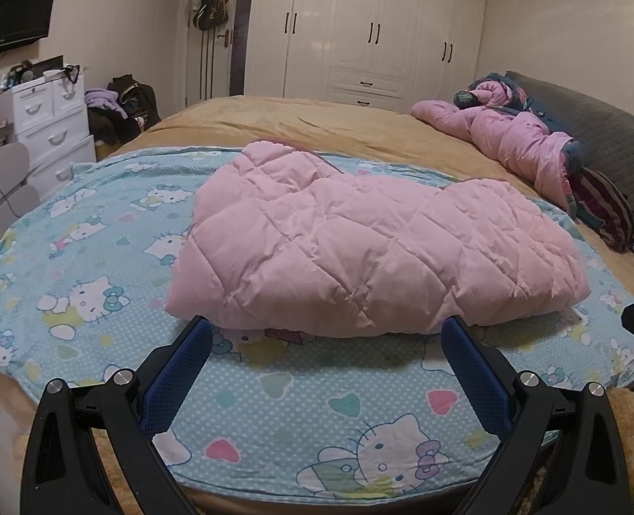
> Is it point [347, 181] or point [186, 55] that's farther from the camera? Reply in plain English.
Point [186, 55] is the more distant one.
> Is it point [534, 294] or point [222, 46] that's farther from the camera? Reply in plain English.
Point [222, 46] is the more distant one.
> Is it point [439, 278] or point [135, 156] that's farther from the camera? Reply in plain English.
Point [135, 156] is the more distant one.
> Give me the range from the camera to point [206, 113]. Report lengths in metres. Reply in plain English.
I'd say 1.079 metres.
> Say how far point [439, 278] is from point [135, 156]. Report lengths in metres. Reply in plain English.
About 0.755 metres.
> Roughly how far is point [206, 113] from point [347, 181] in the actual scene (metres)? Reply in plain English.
1.055 metres
